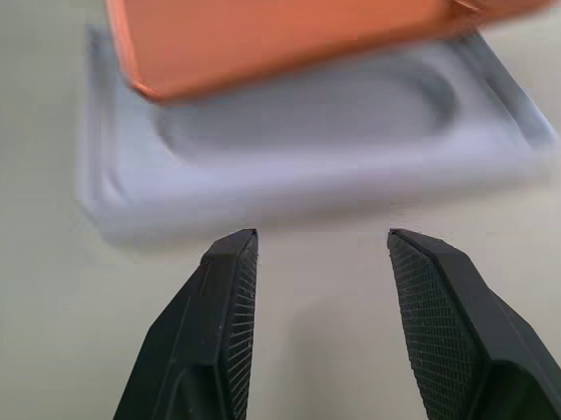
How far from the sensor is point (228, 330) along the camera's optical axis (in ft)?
0.20

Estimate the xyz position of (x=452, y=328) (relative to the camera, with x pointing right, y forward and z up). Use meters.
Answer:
(0.028, 0.063, -0.019)

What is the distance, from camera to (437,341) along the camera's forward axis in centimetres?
6.9

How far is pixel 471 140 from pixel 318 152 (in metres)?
0.07

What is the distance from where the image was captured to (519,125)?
0.19 m

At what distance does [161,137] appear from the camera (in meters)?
0.17

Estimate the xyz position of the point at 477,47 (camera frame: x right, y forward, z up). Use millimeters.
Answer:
(105, 210, 87)

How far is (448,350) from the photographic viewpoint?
65 millimetres

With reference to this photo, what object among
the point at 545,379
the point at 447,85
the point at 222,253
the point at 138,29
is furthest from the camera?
the point at 447,85

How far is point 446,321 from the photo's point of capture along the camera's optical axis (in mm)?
65

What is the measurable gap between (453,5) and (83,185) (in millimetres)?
152

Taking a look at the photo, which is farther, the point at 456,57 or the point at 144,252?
the point at 456,57

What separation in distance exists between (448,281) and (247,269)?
0.126 ft

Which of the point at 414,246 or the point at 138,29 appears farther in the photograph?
the point at 138,29

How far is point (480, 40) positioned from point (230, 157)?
0.503ft

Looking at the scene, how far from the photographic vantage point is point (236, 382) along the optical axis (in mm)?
65

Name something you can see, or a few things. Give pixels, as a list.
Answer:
- phone (304, 21)

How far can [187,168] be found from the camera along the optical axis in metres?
0.16
